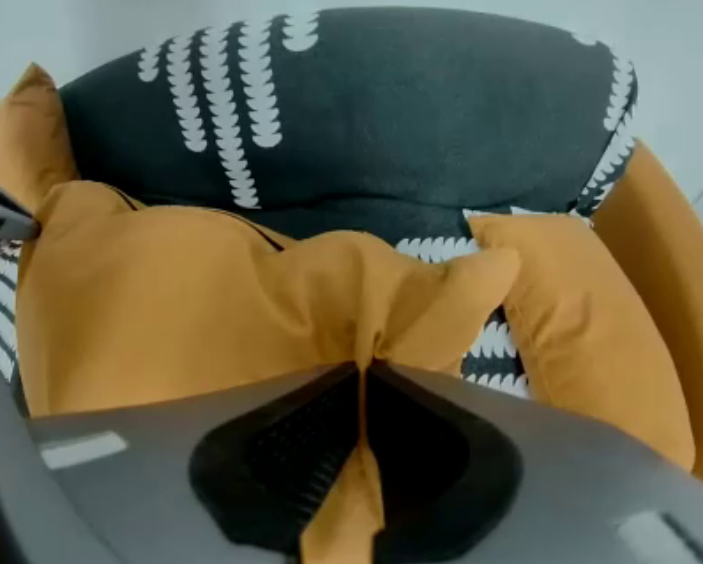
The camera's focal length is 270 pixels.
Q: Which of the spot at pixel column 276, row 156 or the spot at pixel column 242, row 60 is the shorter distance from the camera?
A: the spot at pixel column 242, row 60
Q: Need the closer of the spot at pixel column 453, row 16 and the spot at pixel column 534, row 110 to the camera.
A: the spot at pixel column 453, row 16
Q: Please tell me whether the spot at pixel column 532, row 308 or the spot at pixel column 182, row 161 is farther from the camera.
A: the spot at pixel column 182, row 161
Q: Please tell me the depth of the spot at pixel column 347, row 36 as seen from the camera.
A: 239 mm
